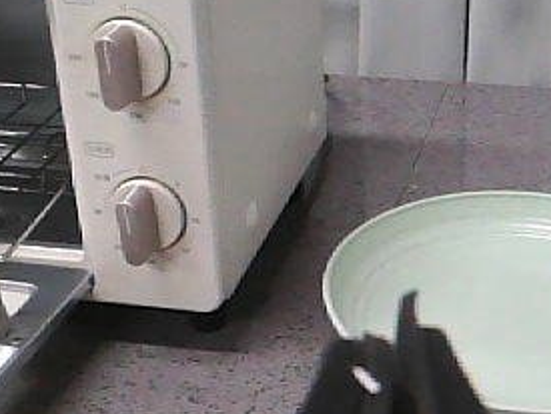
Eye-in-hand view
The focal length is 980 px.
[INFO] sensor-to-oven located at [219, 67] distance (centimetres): 42.8
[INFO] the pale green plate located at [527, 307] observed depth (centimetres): 50.1
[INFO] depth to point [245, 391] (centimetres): 46.4
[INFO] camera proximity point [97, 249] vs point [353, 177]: point [97, 249]
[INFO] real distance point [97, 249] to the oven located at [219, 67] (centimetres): 10.8
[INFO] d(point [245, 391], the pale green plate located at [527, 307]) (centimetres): 15.1
